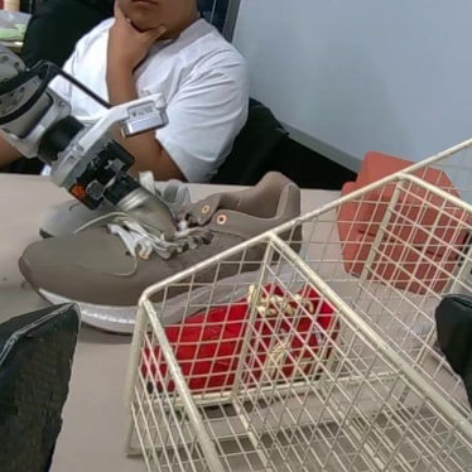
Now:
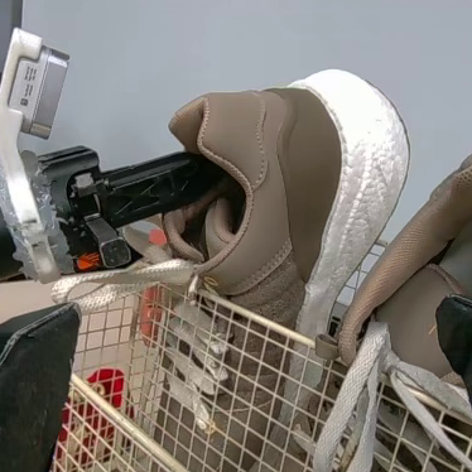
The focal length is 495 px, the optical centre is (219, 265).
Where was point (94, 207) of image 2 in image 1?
moved
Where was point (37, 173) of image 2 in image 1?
moved
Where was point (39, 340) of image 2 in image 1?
on the gripper
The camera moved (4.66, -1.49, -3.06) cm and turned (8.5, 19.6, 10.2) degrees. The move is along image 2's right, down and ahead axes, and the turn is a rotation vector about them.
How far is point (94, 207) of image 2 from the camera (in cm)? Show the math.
In image 1: it moved, so can't triangulate
Estimated depth: about 22.0 cm
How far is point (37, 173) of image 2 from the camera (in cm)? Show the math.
In image 1: it moved, so can't triangulate
Estimated depth: about 20.9 cm
